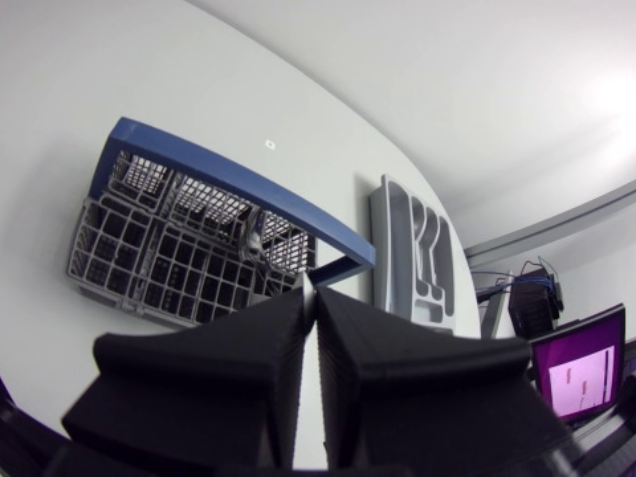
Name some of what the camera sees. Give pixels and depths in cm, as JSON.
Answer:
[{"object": "basket", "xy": [167, 252], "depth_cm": 22.0}, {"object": "organizer", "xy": [411, 252], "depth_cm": 58.3}]

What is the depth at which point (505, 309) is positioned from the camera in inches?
43.89

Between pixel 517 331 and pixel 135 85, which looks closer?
pixel 135 85

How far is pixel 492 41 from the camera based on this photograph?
0.481 meters

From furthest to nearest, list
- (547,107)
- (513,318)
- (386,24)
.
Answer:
1. (513,318)
2. (547,107)
3. (386,24)

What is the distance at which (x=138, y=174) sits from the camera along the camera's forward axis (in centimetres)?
21.9

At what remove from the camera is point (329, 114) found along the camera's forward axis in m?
0.631

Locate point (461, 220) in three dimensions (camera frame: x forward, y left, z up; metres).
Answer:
(1.158, -0.603, 0.067)

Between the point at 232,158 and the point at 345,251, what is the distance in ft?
0.943

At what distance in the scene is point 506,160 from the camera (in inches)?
32.16

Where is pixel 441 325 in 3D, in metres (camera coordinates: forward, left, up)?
(0.609, -0.274, -0.196)

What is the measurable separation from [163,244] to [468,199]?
1070mm

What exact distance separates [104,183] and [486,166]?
1.007 meters

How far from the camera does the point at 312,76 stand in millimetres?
650

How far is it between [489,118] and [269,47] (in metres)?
0.610

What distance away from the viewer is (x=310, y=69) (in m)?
0.634

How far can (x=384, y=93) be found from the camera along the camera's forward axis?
0.677 metres

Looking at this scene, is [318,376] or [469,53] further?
[469,53]
